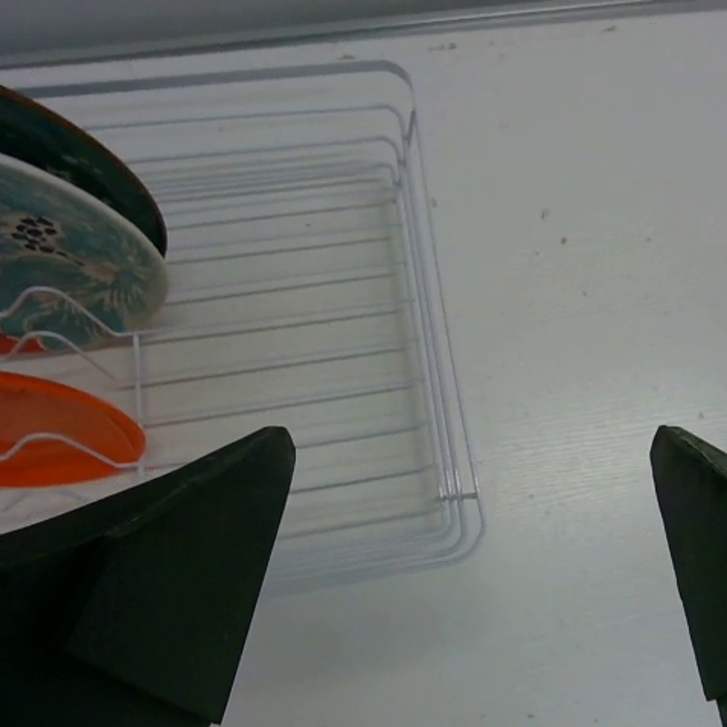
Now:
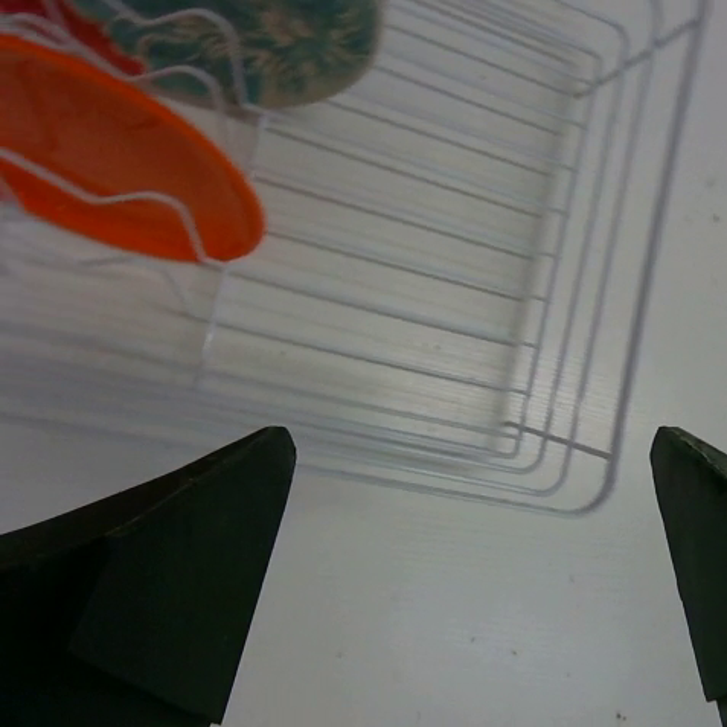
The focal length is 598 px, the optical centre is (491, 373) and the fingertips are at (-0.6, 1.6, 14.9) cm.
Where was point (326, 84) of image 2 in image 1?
[154, 294]
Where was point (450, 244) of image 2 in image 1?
[328, 367]
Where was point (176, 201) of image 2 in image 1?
[51, 434]
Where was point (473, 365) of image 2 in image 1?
[386, 460]
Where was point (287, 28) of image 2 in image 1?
[104, 270]
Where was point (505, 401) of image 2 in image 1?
[426, 480]
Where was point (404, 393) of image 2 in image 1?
[334, 508]
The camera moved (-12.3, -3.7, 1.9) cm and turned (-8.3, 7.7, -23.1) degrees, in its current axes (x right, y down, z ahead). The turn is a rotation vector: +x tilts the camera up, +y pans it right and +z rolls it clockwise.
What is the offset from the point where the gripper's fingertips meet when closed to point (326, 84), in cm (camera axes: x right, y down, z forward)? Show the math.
Match in image 1: (154, 294)
Lens distortion: small
Without the rotation = (154, 294) rotated by (8.3, -7.7, 23.1) degrees = (108, 31)
Shift in x = 108 - 326 = -218 px
Pixels from centre = 108 - 491 = -383 px
Depth = (focal length · move right - pixels from centre · move ahead) / shift = (598 · (-12.3) - (-383) · 1.9) / (-218) = (-7355.4 - (-727.7)) / (-218) = -6627.7 / (-218) = 30.4 cm
Right of the camera ≈ -8.5 cm
Down from the camera ≈ -14.9 cm
Offset = (right, down, depth) - fingertips = (-8.5, -14.9, 30.4) - (-0.6, 1.6, 14.9) = (-7.9, -16.5, 15.5) cm
If I closed now, would that point be between the fingertips? no
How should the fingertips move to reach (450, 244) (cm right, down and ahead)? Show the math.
Match in image 1: (328, 367)
Lens distortion: small
Without the rotation = (328, 367) rotated by (8.3, -7.7, 23.1) degrees = (270, 195)
Shift in x = 270 - 450 = -180 px
Pixels from centre = 270 - 491 = -221 px
Depth = (focal length · move right - pixels from centre · move ahead) / shift = (598 · (-12.3) - (-221) · 1.9) / (-180) = (-7355.4 - (-419.9)) / (-180) = -6935.5 / (-180) = 38.5 cm
Right of the camera = (x - centre x) · depth / focal length = (450 - 491) · 38.5 / 598 = -2.6 cm
Down from the camera = (y - centre y) · depth / focal length = (244 - 373) · 38.5 / 598 = -8.3 cm
Offset = (right, down, depth) - fingertips = (-2.6, -8.3, 38.5) - (-0.6, 1.6, 14.9) = (-2.0, -9.9, 23.6) cm
If I closed now, would that point be between the fingertips? no
